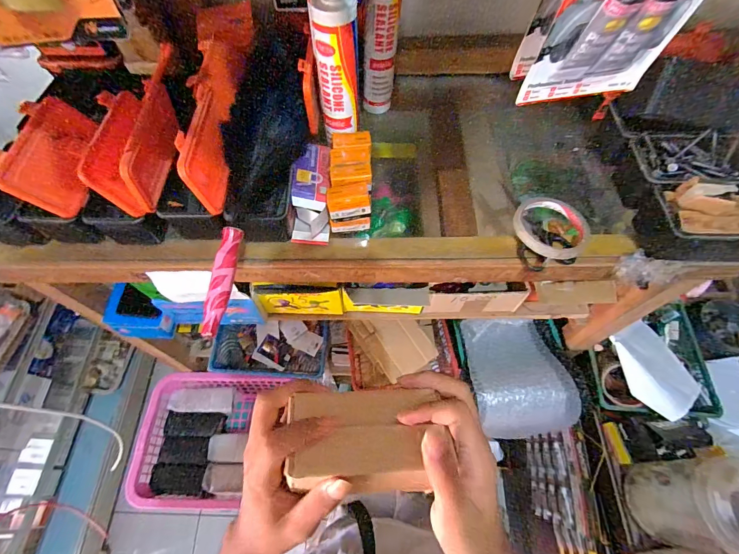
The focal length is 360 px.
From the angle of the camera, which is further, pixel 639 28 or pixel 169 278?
pixel 169 278

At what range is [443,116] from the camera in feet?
2.205

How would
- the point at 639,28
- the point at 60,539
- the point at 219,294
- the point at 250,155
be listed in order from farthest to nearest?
the point at 60,539 > the point at 250,155 > the point at 219,294 > the point at 639,28

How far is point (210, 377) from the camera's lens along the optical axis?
3.392 feet

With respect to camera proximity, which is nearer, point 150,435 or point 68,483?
point 150,435

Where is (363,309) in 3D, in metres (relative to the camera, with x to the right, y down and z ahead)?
(-0.014, 0.062, 0.701)

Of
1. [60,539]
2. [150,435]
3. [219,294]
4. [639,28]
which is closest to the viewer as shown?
[639,28]

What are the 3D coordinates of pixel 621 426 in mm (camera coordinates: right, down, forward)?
(497, 296, 743)

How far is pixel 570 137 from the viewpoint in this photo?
0.572m

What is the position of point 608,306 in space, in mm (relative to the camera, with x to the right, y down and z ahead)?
(429, 54, 676)

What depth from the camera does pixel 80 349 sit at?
122.0cm

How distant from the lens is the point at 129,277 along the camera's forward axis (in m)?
0.510

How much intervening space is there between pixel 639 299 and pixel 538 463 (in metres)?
0.646

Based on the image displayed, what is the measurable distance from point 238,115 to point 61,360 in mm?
1204

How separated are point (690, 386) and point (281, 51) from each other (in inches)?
37.44

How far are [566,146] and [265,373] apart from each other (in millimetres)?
804

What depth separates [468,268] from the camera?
47.6cm

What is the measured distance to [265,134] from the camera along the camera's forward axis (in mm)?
475

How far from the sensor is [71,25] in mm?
187

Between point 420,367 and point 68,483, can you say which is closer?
point 420,367

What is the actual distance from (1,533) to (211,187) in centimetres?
145.5

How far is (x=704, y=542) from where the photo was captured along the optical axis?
61.9 centimetres

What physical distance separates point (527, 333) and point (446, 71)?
56.6 centimetres
